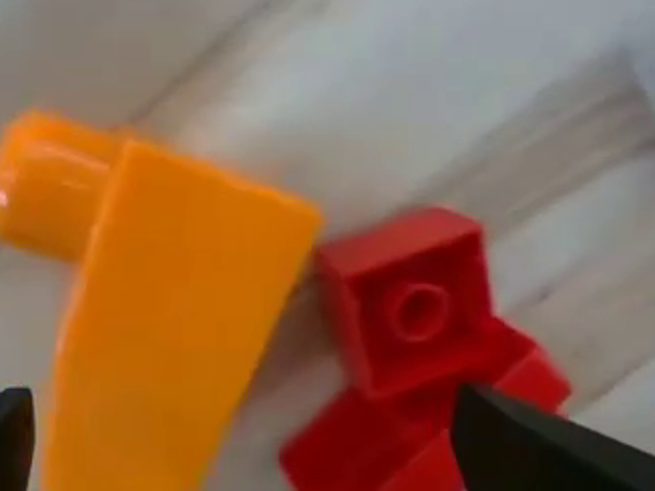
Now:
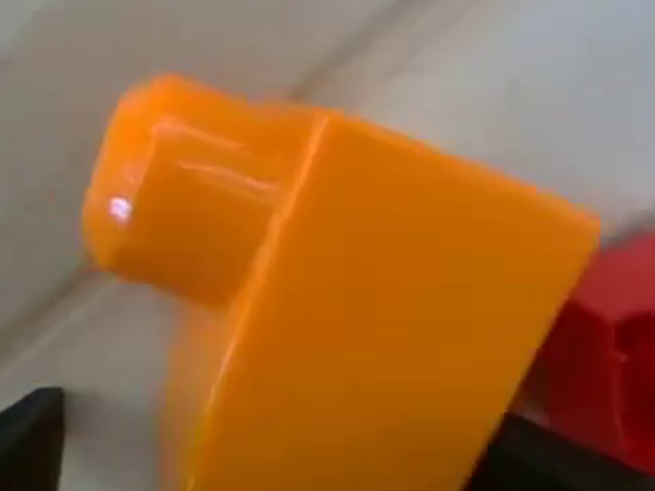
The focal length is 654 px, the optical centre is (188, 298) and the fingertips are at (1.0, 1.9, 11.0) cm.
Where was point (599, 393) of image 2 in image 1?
[346, 329]
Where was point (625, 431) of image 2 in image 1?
[368, 358]
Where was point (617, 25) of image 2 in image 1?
[378, 61]
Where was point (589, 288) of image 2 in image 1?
[344, 256]
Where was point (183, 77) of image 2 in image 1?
[48, 111]
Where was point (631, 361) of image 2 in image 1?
[368, 306]
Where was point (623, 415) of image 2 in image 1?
[365, 346]
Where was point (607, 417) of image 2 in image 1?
[355, 348]
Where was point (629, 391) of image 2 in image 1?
[366, 329]
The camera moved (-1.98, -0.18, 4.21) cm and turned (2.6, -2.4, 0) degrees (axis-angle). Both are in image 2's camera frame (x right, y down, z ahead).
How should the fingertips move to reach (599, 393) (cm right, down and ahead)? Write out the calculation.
Same point in image 1: (346, 329)
Lens distortion: small
With the camera's turn undone = (346, 329) rotated by (-2.6, 2.4, 0) degrees = (376, 359)
Shift in x = 376 − 599 = -223 px
Pixels from centre = 376 − 188 = 188 px
Depth = (focal length × move right − pixels from centre × move ahead) ÷ shift = (654 × (-1.98) − 188 × 4.21) ÷ (-223) = (-1294.92 − 791.48) ÷ (-223) = -2086.4 ÷ (-223) = 9.4 cm
Right of the camera = (x − centre x) × depth ÷ focal length = (599 − 188) × 9.4 ÷ 654 = 5.9 cm
Down from the camera = (y − centre y) × depth ÷ focal length = (393 − 298) × 9.4 ÷ 654 = 1.4 cm
Offset = (right, down, depth) − fingertips = (5.9, 1.4, 9.4) − (1.0, 1.9, 11.0) = (4.9, -0.5, -1.6) cm
Between the fingers? maybe
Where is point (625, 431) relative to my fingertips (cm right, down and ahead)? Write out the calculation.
Same point in image 1: (368, 358)
Lens distortion: small
With the camera's turn undone = (368, 358) rotated by (-2.6, 2.4, 0) degrees = (399, 389)
Shift in x = 399 − 625 = -226 px
Pixels from centre = 399 − 188 = 211 px
Depth = (focal length × move right − pixels from centre × move ahead) ÷ shift = (654 × (-1.98) − 211 × 4.21) ÷ (-226) = (-1294.92 − 888.31) ÷ (-226) = -2183.23 ÷ (-226) = 9.7 cm
Right of the camera = (x − centre x) × depth ÷ focal length = (625 − 188) × 9.7 ÷ 654 = 6.5 cm
Down from the camera = (y − centre y) × depth ÷ focal length = (431 − 298) × 9.7 ÷ 654 = 2.0 cm
Offset = (right, down, depth) − fingertips = (6.5, 2.0, 9.7) − (1.0, 1.9, 11.0) = (5.5, 0.1, -1.3) cm
Between the fingers? no
